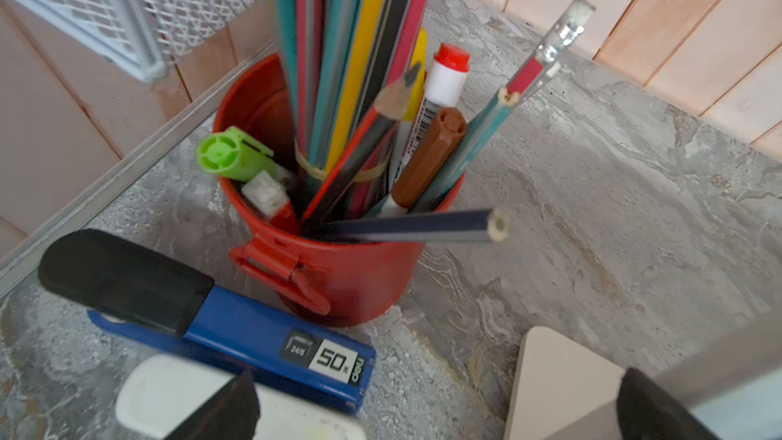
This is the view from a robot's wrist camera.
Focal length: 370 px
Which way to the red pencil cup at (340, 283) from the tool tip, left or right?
Left.

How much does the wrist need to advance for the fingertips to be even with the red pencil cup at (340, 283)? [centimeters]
~6.1 centimeters.

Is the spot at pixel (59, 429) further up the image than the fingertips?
No.

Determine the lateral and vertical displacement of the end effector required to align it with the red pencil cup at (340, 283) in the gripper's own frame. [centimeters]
4.1 centimeters left, 2.2 centimeters down.

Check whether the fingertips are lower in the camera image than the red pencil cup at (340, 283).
Yes.

